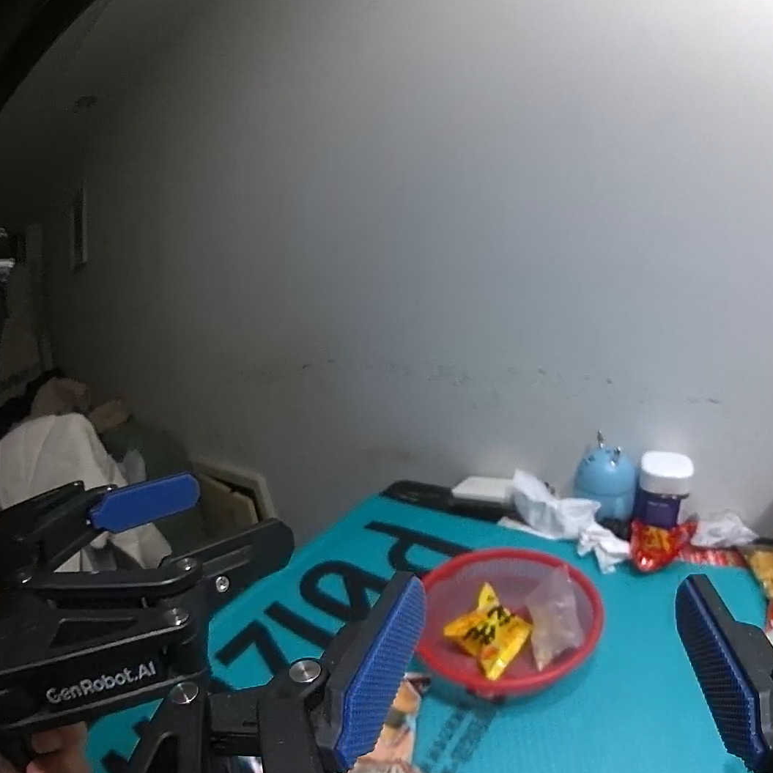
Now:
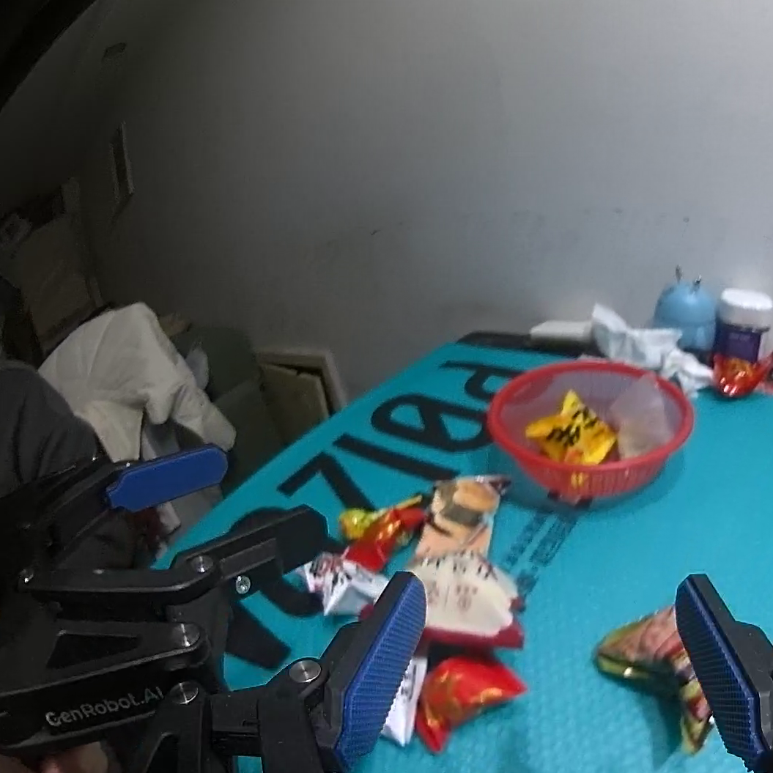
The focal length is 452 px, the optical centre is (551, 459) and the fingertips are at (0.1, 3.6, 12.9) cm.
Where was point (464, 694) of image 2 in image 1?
out of view
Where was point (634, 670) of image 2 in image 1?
out of view
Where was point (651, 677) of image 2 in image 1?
out of view
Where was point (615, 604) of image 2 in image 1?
out of view
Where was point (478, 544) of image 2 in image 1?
[402, 748]
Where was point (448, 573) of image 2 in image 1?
out of view
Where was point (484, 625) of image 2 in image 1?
out of view
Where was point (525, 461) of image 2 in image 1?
[444, 657]
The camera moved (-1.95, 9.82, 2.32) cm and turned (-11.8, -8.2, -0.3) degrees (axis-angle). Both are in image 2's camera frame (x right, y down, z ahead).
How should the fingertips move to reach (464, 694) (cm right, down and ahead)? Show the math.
In image 1: out of view, so can't triangulate
Estimated depth ~ 21.2 cm
Right of the camera ~ -4.6 cm
Down from the camera ~ 12.4 cm
Offset = (right, down, depth) - fingertips = (-4.6, 12.4, 21.2) - (0.1, 3.6, 12.9) = (-4.7, 8.8, 8.3) cm
Would the fingertips close on that exact spot? no
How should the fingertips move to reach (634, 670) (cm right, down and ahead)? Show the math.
In image 1: out of view, so can't triangulate
Estimated depth ~ 23.5 cm
Right of the camera ~ 4.8 cm
Down from the camera ~ 12.0 cm
Offset = (right, down, depth) - fingertips = (4.8, 12.0, 23.5) - (0.1, 3.6, 12.9) = (4.7, 8.4, 10.6) cm
Would the fingertips close on that exact spot? no
